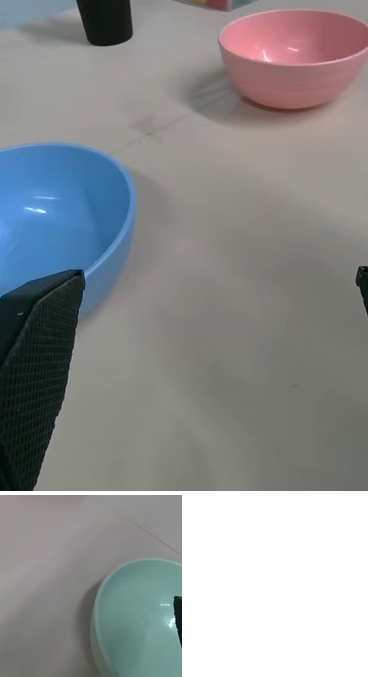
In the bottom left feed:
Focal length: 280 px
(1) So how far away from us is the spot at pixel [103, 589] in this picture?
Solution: It's roughly 22.2 cm from the lens.
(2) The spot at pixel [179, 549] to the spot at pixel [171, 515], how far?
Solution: ~6.6 cm
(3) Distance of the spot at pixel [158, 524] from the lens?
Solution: Roughly 37.4 cm.
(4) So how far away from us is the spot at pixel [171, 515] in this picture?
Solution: Looks like 39.8 cm.
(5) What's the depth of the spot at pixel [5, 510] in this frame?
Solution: Approximately 28.9 cm.
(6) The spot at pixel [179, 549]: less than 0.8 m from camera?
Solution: yes
